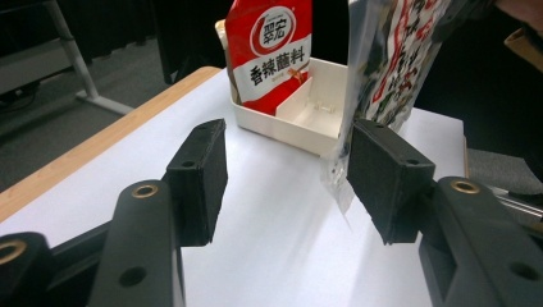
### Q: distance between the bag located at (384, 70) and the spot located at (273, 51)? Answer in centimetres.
I get 25.7 cm.

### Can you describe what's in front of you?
I'm looking over a white tabletop with a wooden edge, with my two gripper fingers open in the foreground. Towards the back is an off-white box holding a packet with Chinese writing on it, and another packet in clear plastic is at the right. Behind the table it's mostly dark, with a grey floor and a metal leg at the left.

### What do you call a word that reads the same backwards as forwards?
A palindrome.

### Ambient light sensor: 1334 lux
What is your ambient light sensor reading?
It's reading 1334 lux.

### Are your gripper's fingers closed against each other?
No, they're apart.

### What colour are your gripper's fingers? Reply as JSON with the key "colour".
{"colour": "black"}

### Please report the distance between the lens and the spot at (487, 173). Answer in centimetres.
It's roughly 134.3 cm from the lens.

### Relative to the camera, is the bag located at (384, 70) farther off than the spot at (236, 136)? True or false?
False

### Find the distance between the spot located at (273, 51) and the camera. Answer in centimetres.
Roughly 41.7 cm from the viewpoint.

